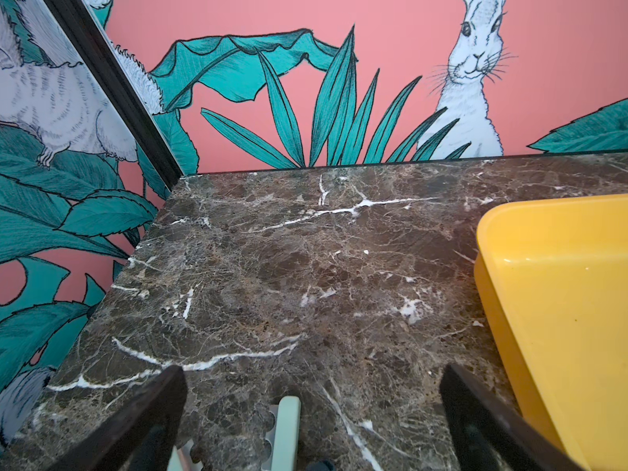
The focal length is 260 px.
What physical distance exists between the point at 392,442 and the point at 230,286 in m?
0.230

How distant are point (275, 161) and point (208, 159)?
136 millimetres

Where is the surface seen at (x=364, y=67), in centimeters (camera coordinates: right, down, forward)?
(7.3, -22.8, 37.8)

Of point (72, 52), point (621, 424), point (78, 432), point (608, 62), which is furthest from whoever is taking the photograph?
point (72, 52)

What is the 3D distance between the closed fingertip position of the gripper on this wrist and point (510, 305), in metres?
0.185

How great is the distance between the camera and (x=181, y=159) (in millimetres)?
527

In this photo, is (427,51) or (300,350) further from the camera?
(427,51)

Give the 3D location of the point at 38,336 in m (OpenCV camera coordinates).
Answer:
(-0.346, 0.119, 0.331)

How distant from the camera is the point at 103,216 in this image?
415 millimetres

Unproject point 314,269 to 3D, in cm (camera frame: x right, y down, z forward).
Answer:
(0.0, 3.9, 33.9)

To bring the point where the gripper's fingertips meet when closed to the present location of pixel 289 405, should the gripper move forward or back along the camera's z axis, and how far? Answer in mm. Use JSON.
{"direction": "forward", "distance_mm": 134}

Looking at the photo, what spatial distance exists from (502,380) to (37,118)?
1.925ft

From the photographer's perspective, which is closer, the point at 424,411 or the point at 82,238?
the point at 424,411

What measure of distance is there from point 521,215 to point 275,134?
0.373 metres

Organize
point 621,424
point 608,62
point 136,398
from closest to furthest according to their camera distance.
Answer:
point 136,398 < point 621,424 < point 608,62

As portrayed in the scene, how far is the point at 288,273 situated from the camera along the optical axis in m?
0.340

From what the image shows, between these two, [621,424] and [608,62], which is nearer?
[621,424]

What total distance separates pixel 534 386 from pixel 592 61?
41.7cm

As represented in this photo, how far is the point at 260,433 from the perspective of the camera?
9.39 inches

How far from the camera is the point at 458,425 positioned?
3.48 inches

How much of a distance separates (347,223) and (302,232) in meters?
0.065

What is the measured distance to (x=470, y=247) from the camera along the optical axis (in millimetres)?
323

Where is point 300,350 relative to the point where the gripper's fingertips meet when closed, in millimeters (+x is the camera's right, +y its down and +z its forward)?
(-13, 64, 182)

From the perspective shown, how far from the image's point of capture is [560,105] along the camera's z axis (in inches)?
15.21

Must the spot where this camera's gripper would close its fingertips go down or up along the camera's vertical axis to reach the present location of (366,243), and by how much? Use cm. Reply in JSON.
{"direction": "up", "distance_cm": 3.8}

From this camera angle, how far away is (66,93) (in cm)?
36.2

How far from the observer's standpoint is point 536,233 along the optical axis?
276 mm
